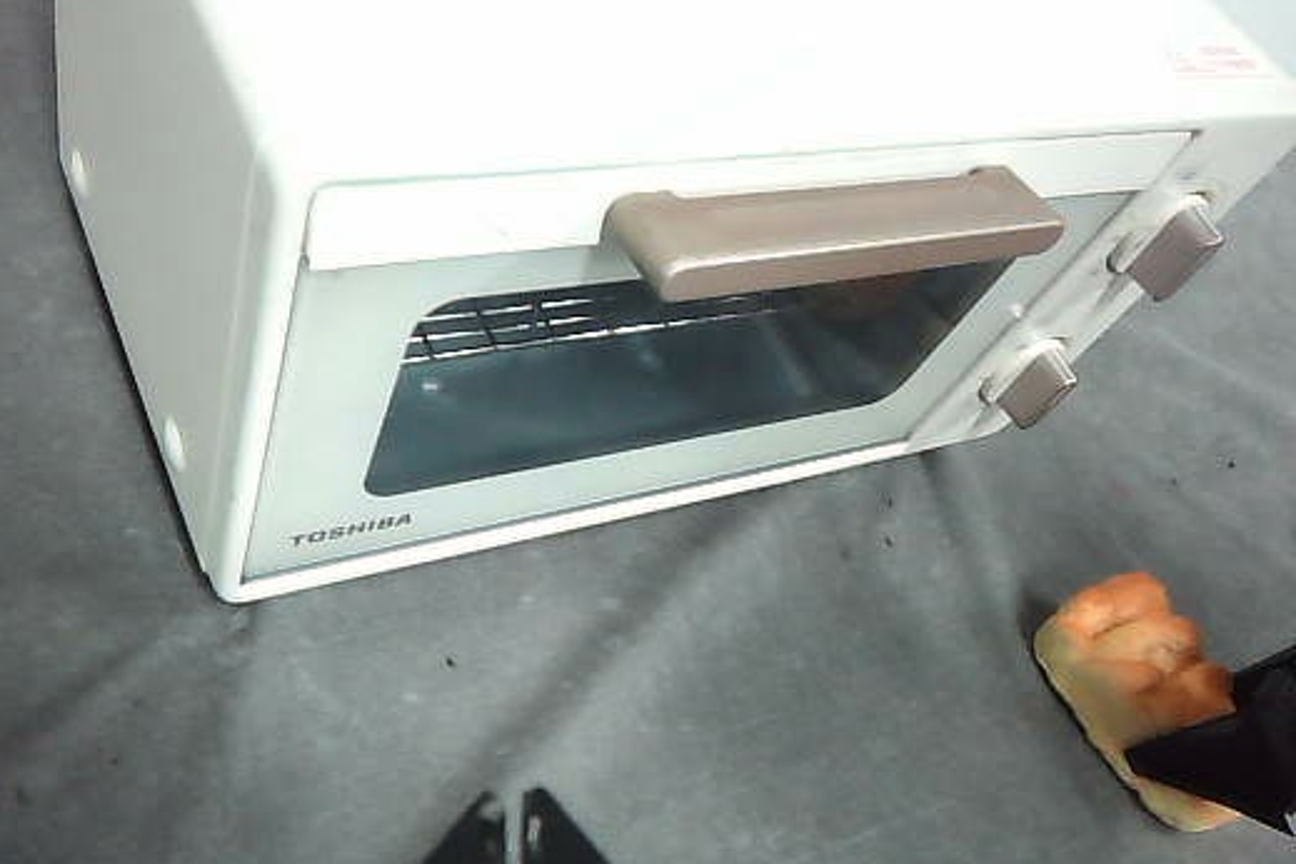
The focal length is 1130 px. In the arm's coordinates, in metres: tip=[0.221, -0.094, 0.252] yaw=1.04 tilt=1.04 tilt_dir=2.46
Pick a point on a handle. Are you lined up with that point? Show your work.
Handle: at (792, 238)
Where the gripper would land if lowered straight down: below the picture
Error right in the picture ≈ 0.077 m
Error up in the picture ≈ 0.168 m
Picture right, in the arm's axes = (cos(yaw), sin(yaw)) = (cos(1.04), sin(1.04)) = (0.506, 0.862)
Picture up, in the arm's axes = (-sin(yaw), cos(yaw)) = (-0.862, 0.506)
Move = error right * picture right + error up * picture up = 0.077 * (0.506, 0.862) + 0.168 * (-0.862, 0.506) = (-0.106, 0.151) m
Goal = tip + move = (0.221, -0.094) + (-0.106, 0.151) = (0.115, 0.057) m
Distance to move = sqrt((-0.106)^2 + 0.151^2) = 0.184 m
Lined up (within 0.02 m)? 0.184 >= 0.02, so no
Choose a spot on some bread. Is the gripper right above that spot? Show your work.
Bread: at (1114, 650)
Where the gripper would land if lowered straight down: below the picture
Error right in the picture ≈ 0.301 m
Error up in the picture ≈ 0.192 m
Picture right, in the arm's axes = (cos(yaw), sin(yaw)) = (cos(1.04), sin(1.04)) = (0.506, 0.862)
Picture up, in the arm's axes = (-sin(yaw), cos(yaw)) = (-0.862, 0.506)
Move = error right * picture right + error up * picture up = 0.301 * (0.506, 0.862) + 0.192 * (-0.862, 0.506) = (-0.013, 0.357) m
Goal = tip + move = (0.221, -0.094) + (-0.013, 0.357) = (0.208, 0.263) m
Distance to move = sqrt((-0.013)^2 + 0.357^2) = 0.357 m
Lined up (within 0.02 m)? 0.357 >= 0.02, so no
